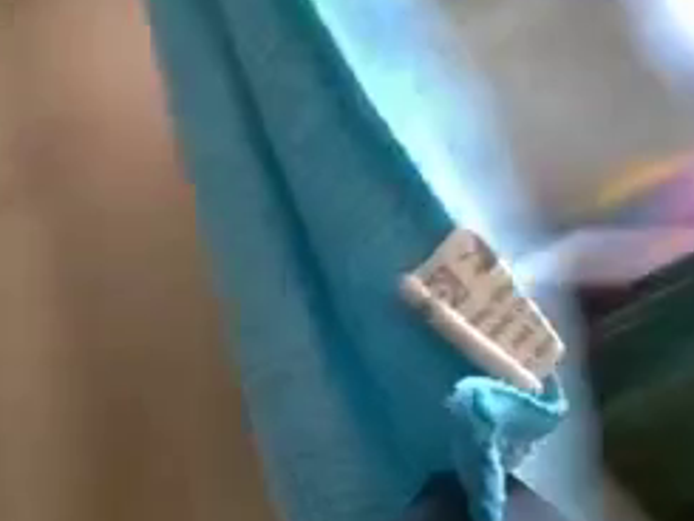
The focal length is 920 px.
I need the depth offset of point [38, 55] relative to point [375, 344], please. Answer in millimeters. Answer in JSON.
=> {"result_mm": 361}
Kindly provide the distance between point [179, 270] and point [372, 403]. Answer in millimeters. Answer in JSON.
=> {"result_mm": 332}
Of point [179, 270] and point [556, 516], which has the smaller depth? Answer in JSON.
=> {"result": "point [556, 516]"}
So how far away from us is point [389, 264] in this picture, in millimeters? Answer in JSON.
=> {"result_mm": 118}
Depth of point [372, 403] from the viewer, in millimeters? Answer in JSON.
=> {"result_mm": 118}
